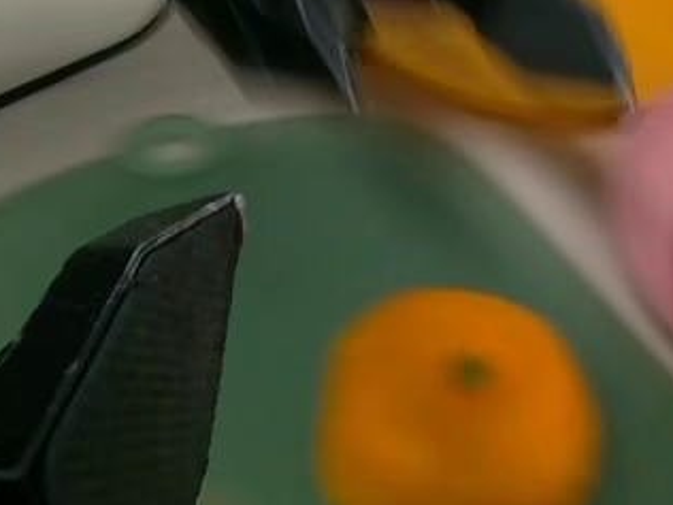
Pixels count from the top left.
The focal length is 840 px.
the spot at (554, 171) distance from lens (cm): 32.9
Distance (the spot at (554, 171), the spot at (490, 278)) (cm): 6.6
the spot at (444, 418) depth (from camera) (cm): 19.3
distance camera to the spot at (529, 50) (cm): 22.2
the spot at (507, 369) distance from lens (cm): 20.3
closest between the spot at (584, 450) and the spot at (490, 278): spot at (584, 450)
